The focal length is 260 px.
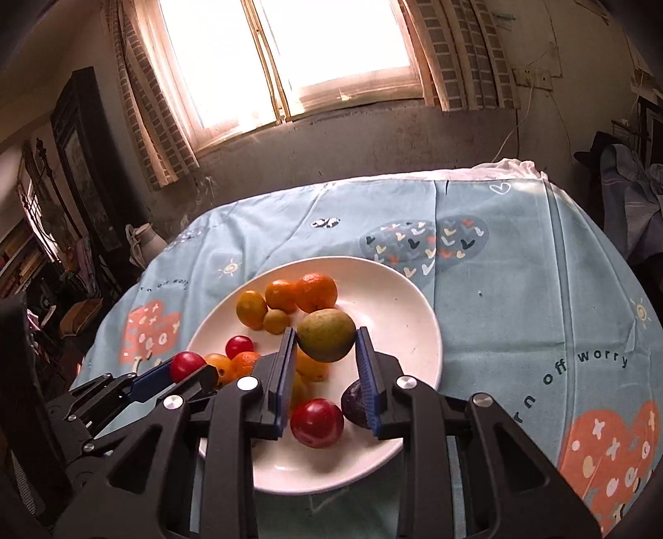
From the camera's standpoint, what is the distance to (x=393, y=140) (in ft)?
2.814

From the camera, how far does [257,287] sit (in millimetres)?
308

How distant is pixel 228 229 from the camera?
0.525 meters

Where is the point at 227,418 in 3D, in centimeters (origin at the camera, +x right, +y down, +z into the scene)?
(-3.0, 4.4, 6.2)

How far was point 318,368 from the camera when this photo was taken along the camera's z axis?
0.201 meters

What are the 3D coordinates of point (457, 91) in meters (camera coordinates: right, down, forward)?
(0.367, -0.508, 0.523)

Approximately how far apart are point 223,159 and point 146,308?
873 millimetres

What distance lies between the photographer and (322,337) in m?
0.112

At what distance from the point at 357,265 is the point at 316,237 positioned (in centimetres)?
13.3

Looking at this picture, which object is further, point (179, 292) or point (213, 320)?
point (179, 292)

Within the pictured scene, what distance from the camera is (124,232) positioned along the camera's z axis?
45.62 inches

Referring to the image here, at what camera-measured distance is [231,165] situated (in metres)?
1.029

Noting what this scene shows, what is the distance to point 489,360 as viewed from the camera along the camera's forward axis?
174 mm

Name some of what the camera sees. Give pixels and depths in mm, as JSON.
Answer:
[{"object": "yellow-green fruit", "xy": [327, 335], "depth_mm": 112}]

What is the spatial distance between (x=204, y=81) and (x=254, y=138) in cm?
44.2

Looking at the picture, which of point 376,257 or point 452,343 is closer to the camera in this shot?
point 452,343

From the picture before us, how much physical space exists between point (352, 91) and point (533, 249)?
32.95 inches

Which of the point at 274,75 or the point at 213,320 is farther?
the point at 274,75
